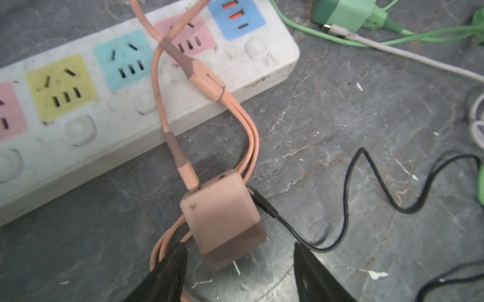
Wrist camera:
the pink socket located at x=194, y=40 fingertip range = 5.2 inches
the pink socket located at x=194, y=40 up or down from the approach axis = up
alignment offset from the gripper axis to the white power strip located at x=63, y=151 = 4.1 inches to the left; 1.7 inches up
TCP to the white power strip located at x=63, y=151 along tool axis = 1.1 inches
